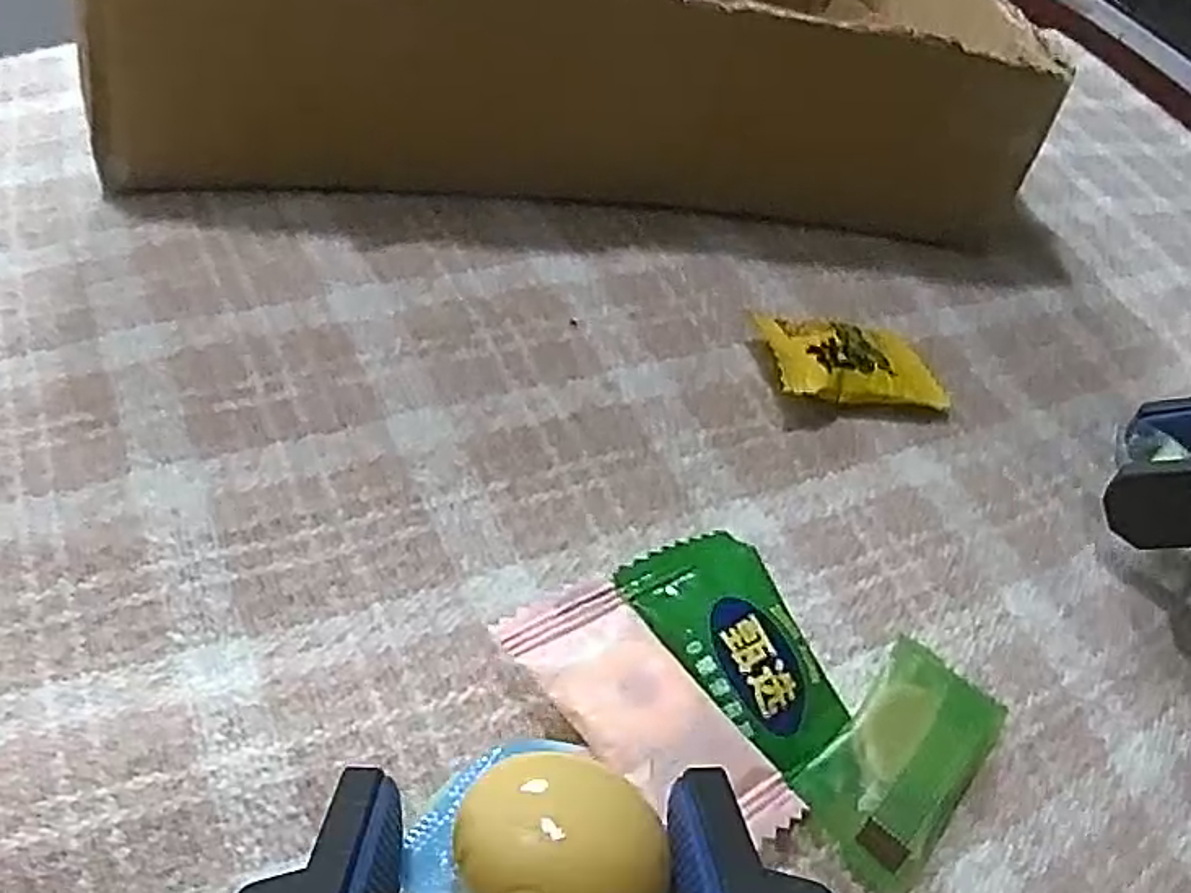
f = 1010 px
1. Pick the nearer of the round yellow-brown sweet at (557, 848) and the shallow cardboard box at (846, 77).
the round yellow-brown sweet
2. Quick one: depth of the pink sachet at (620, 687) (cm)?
14.4 cm
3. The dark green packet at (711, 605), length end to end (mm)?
42 mm
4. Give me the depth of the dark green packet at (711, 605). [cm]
15.8 cm
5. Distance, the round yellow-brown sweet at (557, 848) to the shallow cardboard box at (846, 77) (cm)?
19.2 cm
